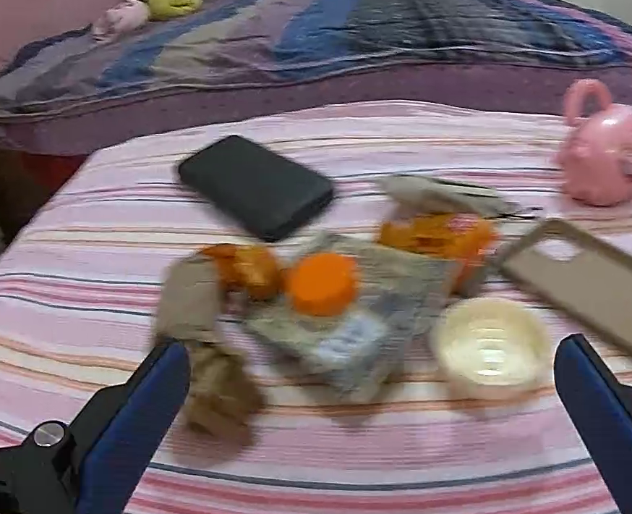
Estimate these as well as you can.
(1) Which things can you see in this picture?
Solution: There is a black wallet-like object, several crumpled wrappers, an orange cap, a small cream bowl, a phone case and a pink object with a handle, all on a striped cloth with a bed behind.
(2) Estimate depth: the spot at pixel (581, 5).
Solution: 170.4 centimeters.
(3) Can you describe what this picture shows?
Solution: A gripper's two fingers reach toward assorted small items and wrappers on a pink and white striped cloth, with a bed in the background.
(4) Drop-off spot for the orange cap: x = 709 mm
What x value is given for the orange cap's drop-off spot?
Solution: 709 mm
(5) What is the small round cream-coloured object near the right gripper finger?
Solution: It looks like a small cream-coloured bowl or cup.
